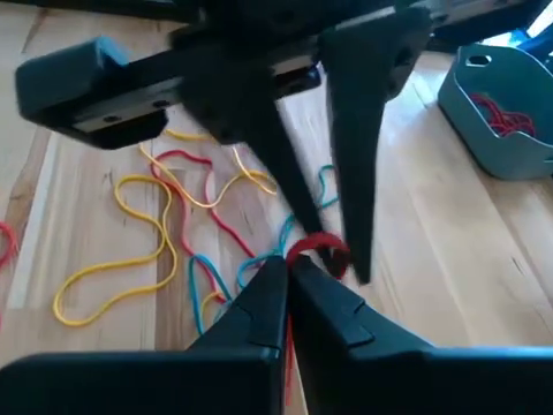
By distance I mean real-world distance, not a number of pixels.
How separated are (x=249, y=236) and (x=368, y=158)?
177 mm

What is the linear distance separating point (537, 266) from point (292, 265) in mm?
328

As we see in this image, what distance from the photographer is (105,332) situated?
0.219 m

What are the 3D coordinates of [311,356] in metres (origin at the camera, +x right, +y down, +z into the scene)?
(0.007, 0.031, 0.077)

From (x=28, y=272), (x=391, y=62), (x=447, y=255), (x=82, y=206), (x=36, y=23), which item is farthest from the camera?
(x=36, y=23)

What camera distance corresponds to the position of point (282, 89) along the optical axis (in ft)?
0.479

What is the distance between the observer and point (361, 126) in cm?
11.5

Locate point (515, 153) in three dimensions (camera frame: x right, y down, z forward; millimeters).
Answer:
(222, -50, 357)

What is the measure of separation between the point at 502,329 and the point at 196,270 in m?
0.234

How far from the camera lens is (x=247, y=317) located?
0.066 m

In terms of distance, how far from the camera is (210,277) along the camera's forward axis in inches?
10.05

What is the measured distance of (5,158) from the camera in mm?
270

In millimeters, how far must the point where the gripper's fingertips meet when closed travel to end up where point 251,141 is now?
42

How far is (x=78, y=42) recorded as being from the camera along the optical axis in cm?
36.8

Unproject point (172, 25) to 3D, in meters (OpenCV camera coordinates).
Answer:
(-0.121, -0.210, 0.423)

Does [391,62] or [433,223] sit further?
[433,223]

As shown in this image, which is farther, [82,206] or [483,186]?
[483,186]

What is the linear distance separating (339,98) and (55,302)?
20.9 cm

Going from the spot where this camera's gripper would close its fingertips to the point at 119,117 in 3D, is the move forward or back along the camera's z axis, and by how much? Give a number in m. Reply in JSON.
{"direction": "forward", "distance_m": 0.028}

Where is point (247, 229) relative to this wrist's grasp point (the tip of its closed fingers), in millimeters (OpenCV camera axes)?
(-27, -2, 176)

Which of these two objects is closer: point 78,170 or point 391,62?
point 391,62

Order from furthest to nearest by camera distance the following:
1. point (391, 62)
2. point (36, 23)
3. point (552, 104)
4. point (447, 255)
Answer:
point (552, 104)
point (36, 23)
point (447, 255)
point (391, 62)

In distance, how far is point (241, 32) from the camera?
11.7cm

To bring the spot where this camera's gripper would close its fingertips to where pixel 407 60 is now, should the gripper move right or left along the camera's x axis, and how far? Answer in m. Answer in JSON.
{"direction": "right", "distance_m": 0.037}

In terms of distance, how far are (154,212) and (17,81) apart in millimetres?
168

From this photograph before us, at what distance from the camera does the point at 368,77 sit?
110 millimetres

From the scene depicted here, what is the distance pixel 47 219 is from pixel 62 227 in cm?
1.3
